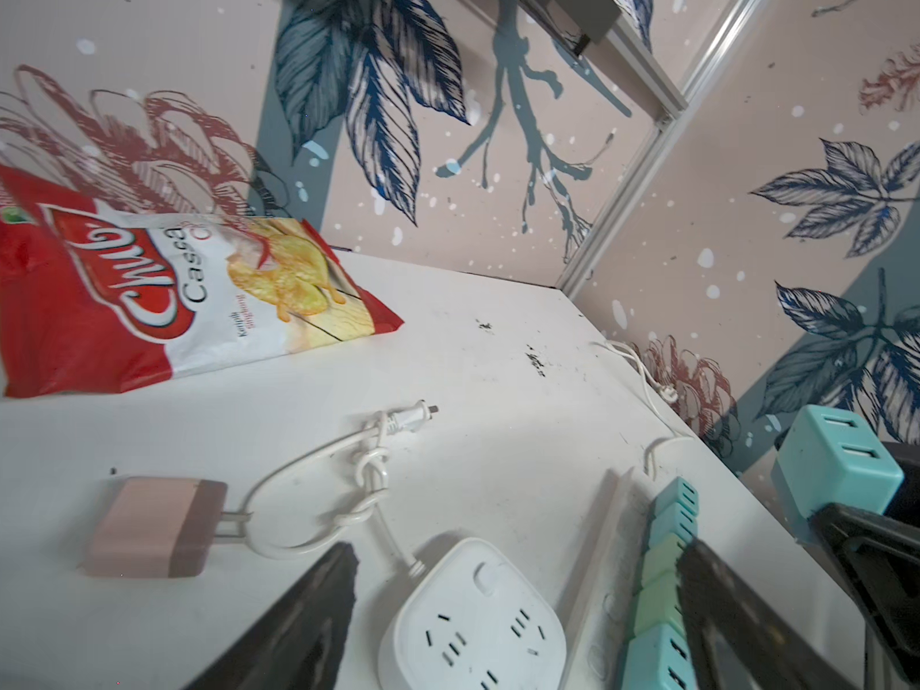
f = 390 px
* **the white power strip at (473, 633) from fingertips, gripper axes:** left by 0.9 inches, down by 6.4 inches, forward by 2.8 inches
